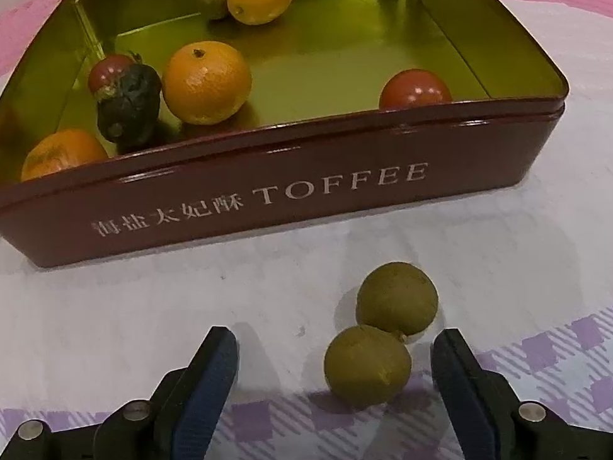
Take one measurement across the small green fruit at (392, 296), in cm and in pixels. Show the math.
True size ≈ 2.5 cm
Edge pixels: (361, 286), (437, 310)
Size in the image = √((437 − 361)² + (310 − 286)²) = 80 px
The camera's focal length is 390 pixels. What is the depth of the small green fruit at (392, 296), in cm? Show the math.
Depth = focal length × true size ÷ size in the image = 390 × 2.5 ÷ 80 = 12.2 cm
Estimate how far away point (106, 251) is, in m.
0.133
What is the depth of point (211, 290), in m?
0.133
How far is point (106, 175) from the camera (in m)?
0.101
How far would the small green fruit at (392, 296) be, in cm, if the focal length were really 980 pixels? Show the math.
Depth = focal length × true size ÷ size in the image = 980 × 2.5 ÷ 80 = 30.6 cm
